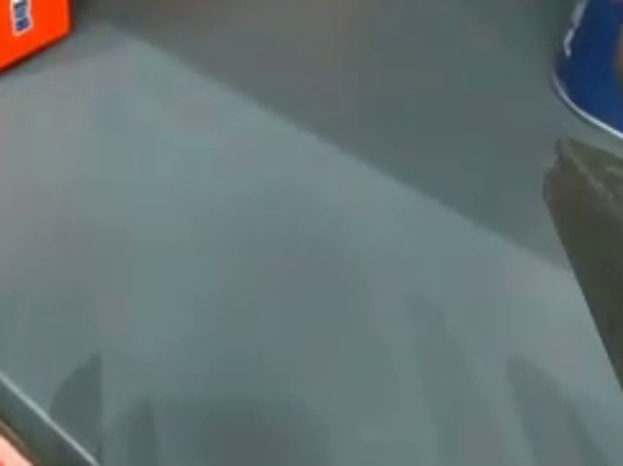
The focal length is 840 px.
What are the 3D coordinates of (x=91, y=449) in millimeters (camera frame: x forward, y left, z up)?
(200, 53, -52)

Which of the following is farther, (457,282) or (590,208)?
(457,282)

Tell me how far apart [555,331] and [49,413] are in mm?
135

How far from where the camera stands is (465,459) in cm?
21.5

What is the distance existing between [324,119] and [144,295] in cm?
9.3

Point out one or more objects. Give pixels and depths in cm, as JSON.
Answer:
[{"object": "grey shelf", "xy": [249, 313], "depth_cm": 23.4}]

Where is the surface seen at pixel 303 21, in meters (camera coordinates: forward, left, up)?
(0.326, 0.004, 0.082)

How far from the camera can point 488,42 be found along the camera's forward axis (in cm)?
32.7

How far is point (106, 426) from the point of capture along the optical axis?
0.20 meters

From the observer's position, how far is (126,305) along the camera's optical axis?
23.0 cm

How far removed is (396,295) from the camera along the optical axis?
244 mm

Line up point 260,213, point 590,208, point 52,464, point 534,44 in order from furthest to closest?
point 534,44 > point 260,213 > point 52,464 > point 590,208

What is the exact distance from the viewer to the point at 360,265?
0.817 ft

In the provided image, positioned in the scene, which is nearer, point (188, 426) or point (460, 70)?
point (188, 426)

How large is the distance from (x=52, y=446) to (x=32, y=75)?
0.14m

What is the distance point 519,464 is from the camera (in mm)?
216

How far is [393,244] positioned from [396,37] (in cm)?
10.4

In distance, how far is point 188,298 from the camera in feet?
0.77
